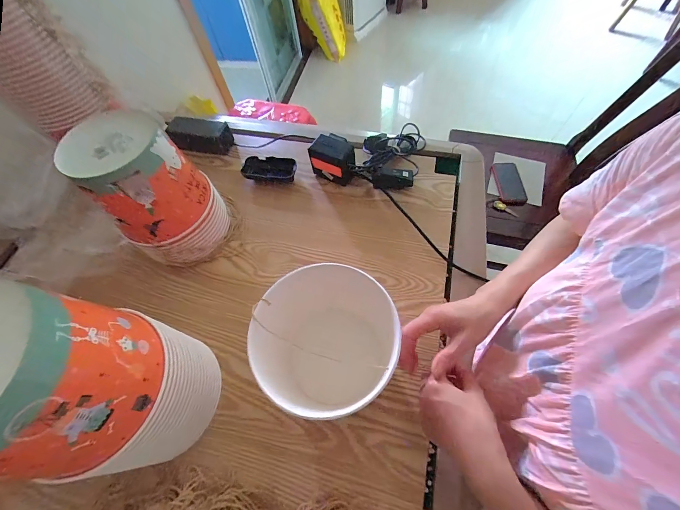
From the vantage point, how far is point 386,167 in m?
0.550

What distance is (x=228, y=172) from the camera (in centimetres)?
63.7

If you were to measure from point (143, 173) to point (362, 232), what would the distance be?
34.1cm

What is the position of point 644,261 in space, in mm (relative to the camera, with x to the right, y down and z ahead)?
(234, 5, 226)

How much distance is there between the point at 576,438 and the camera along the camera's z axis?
9.59 inches

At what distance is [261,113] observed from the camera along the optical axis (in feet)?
3.425

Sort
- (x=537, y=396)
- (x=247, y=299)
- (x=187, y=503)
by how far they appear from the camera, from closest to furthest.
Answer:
(x=537, y=396), (x=187, y=503), (x=247, y=299)

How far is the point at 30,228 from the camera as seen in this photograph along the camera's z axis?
546 mm

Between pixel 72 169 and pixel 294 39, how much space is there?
2.449m

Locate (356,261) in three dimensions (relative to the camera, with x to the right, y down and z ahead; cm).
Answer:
(3.0, 1.1, 51.1)

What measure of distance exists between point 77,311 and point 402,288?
15.50 inches

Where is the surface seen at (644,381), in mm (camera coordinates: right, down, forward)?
(213, 88, 207)

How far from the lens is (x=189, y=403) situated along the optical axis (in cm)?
38.7

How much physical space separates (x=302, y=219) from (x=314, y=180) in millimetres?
92

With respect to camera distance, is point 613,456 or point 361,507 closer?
point 613,456

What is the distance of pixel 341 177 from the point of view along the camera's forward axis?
568 mm

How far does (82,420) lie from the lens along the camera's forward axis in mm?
234

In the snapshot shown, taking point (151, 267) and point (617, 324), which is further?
point (151, 267)

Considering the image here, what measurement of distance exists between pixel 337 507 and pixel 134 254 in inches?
19.68

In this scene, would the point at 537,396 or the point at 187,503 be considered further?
the point at 187,503

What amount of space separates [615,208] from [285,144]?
568 millimetres

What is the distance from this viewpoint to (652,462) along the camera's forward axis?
0.636 feet

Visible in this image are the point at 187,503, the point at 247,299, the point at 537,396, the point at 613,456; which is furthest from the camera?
the point at 247,299
